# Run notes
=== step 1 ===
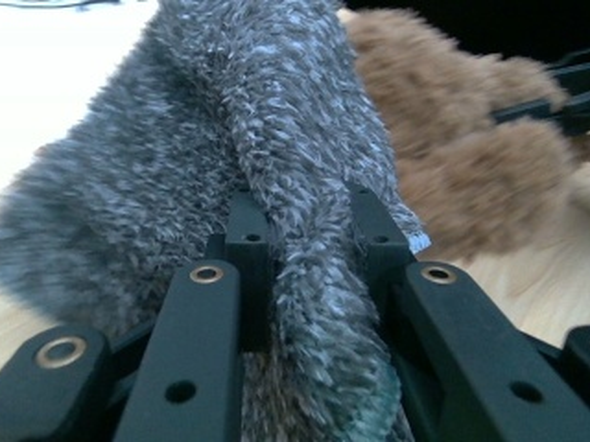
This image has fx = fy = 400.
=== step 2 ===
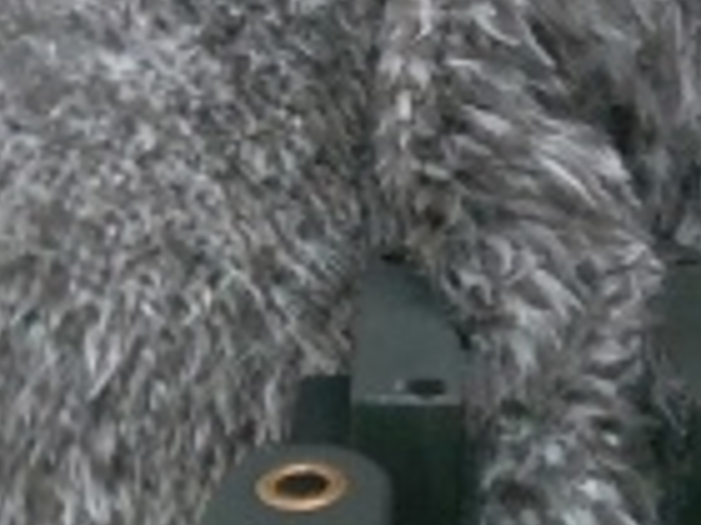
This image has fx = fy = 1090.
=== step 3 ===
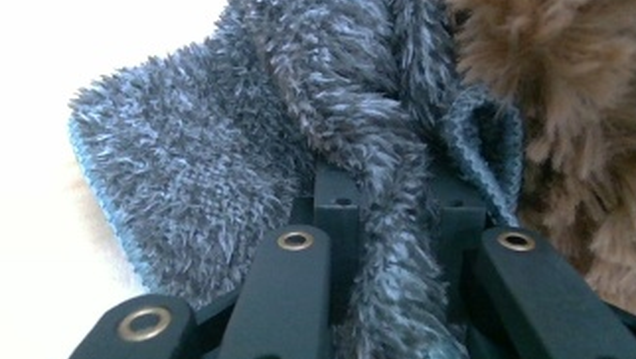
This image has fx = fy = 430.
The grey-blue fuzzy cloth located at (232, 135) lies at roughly 13.8 centimetres from the camera.
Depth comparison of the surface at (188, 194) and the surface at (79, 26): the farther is the surface at (79, 26).
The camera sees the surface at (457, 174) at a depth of 9.3 centimetres.
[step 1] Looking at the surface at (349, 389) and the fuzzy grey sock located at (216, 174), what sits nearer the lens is the surface at (349, 389).
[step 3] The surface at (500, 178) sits 9.1 centimetres from the camera.
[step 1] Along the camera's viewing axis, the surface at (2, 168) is 25.7 centimetres out.
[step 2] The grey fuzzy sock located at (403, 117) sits 10.1 centimetres from the camera.
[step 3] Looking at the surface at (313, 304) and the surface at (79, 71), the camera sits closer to the surface at (313, 304).
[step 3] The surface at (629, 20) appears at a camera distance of 7.3 centimetres.
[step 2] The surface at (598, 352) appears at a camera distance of 9.1 centimetres.
